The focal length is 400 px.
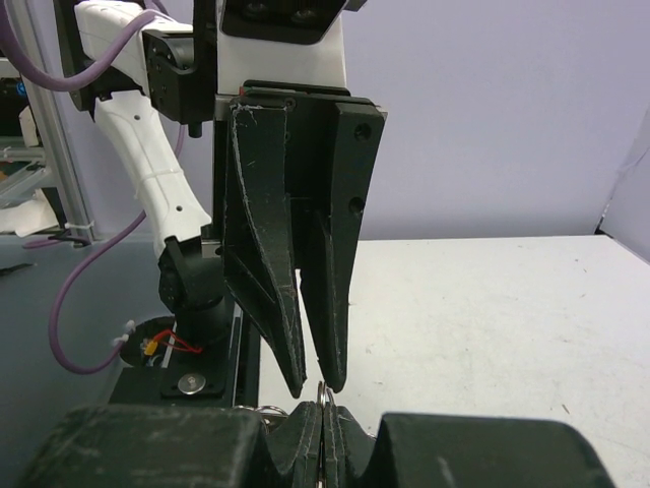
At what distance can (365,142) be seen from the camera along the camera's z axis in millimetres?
171

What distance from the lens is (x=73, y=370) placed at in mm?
407

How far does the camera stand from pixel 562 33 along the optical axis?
2.156ft

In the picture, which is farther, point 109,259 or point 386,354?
point 109,259

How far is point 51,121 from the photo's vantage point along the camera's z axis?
0.63 metres

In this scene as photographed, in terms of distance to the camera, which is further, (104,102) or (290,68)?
(104,102)

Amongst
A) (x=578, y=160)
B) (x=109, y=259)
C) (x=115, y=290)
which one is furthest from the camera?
(x=578, y=160)

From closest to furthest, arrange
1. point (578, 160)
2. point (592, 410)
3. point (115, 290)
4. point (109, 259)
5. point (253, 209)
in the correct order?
point (253, 209) → point (592, 410) → point (115, 290) → point (109, 259) → point (578, 160)

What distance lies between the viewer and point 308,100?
16.6cm

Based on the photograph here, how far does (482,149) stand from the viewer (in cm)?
74.6

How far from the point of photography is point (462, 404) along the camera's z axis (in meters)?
0.44

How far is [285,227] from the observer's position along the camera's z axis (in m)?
0.16

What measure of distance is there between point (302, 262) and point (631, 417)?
1.485 ft

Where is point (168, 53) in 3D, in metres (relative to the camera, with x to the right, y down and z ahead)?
(-0.104, -0.127, 0.267)

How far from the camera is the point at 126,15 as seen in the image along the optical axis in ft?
1.15

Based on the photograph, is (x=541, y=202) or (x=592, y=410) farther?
(x=541, y=202)

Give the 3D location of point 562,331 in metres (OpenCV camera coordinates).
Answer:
(0.331, 0.123, 0.548)

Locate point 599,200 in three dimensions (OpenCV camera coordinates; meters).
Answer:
(0.579, -0.087, 0.828)

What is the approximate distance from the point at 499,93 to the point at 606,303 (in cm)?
38.8

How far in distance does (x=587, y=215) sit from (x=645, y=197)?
106mm

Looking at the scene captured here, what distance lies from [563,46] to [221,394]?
754mm

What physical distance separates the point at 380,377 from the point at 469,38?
0.55 m

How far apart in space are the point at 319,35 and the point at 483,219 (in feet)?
2.43
